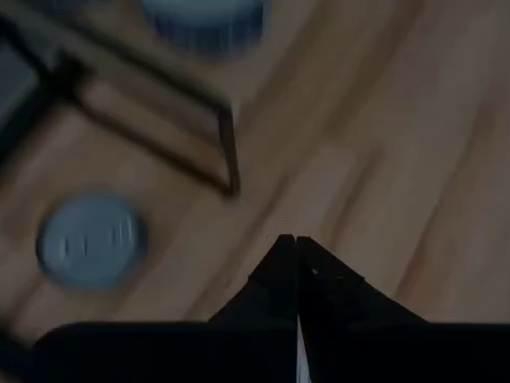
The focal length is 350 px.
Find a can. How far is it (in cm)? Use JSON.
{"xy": [90, 238], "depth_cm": 29.0}
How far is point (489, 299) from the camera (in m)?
0.325
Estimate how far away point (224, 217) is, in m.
0.333
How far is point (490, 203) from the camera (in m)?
0.350
